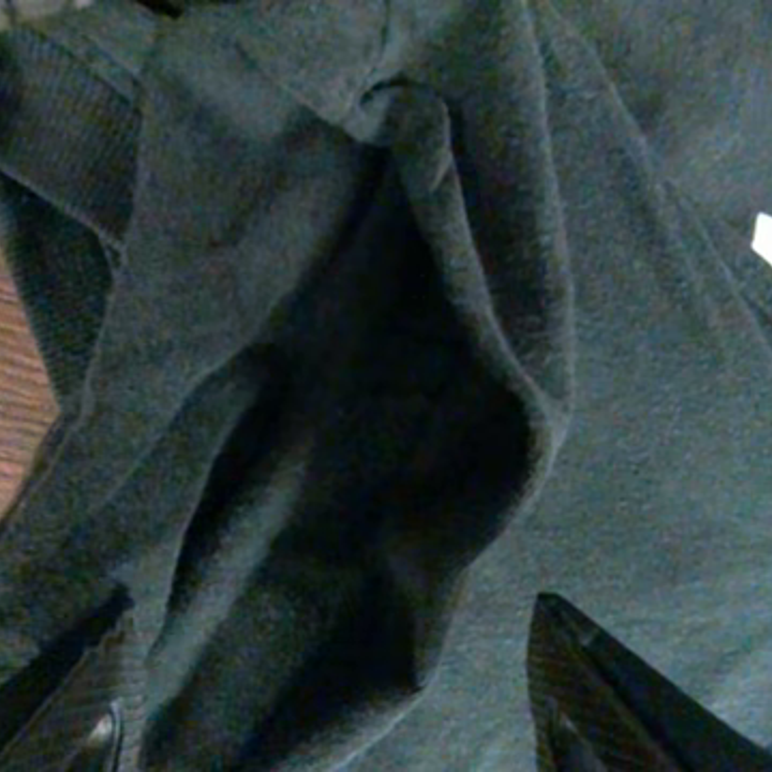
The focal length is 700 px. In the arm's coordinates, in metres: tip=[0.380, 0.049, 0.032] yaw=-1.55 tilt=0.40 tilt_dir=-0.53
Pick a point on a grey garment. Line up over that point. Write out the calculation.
Grey garment: pixel (464, 393)
Spot straight below the gripper: (297, 551)
Error right in the picture ≈ 0.031 m
Error up in the picture ≈ 0.028 m
Picture right, in the arm's axes = (cos(yaw), sin(yaw)) = (cos(-1.55), sin(-1.55)) = (0.021, -1.000)
Picture up, in the arm's axes = (-sin(yaw), cos(yaw)) = (1.000, 0.021)
Move = error right × picture right + error up × picture up = 0.031 × (0.021, -1.000) + 0.028 × (1.000, 0.021) = (0.029, -0.030) m
Goal = tip + move = (0.380, 0.049) + (0.029, -0.030) = (0.409, 0.019) m
Length of the move = √(0.029² + (-0.030)²) = 0.042 m
Lined up already (within 0.02 m)? 0.042 ≥ 0.02, so no
